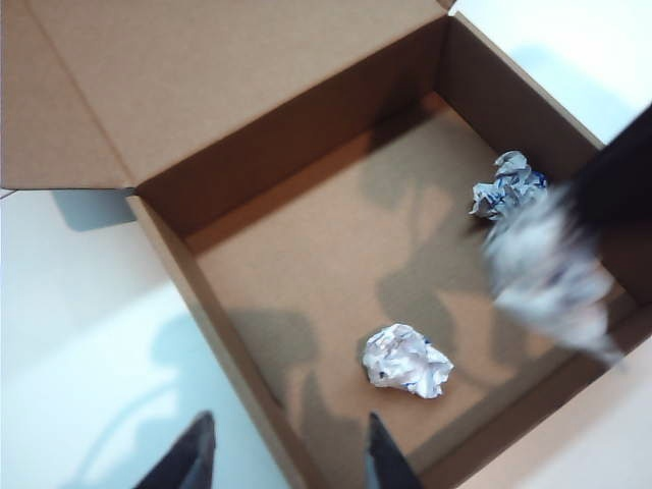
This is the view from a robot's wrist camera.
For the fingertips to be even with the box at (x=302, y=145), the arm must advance 8 inches.
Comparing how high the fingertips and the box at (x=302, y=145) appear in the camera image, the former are lower.
